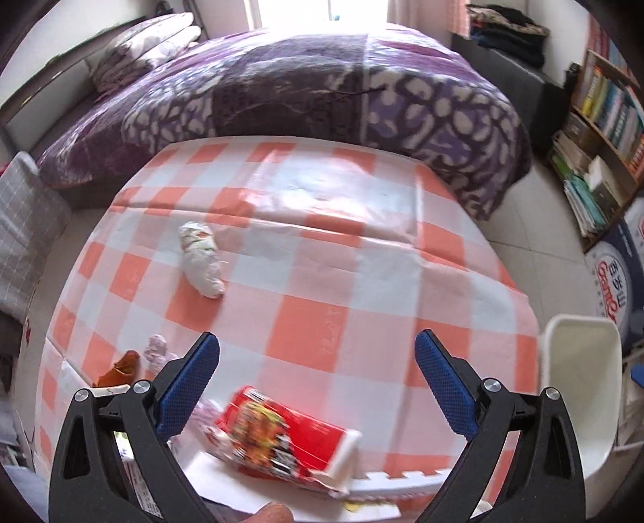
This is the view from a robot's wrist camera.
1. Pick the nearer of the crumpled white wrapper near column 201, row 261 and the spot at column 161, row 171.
The crumpled white wrapper near column 201, row 261
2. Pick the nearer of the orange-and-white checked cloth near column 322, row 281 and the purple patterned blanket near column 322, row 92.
The orange-and-white checked cloth
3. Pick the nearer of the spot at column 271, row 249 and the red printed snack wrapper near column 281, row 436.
The red printed snack wrapper near column 281, row 436
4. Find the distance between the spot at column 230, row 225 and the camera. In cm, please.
24.5 cm
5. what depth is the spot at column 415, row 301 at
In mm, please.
195 mm
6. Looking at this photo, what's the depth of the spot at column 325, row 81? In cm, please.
29.9 cm
